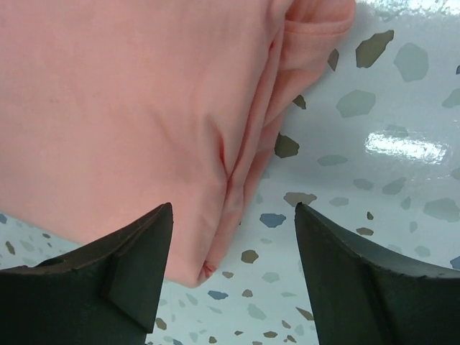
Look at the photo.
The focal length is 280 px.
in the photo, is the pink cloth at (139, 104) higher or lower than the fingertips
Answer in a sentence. The pink cloth at (139, 104) is higher in the photo.
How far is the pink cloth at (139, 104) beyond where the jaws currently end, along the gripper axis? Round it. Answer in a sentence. For the fingertips to be even with the pink cloth at (139, 104), the arm must advance 6 cm.
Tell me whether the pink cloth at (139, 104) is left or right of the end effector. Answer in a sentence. Relative to my fingers, the pink cloth at (139, 104) is on my left.
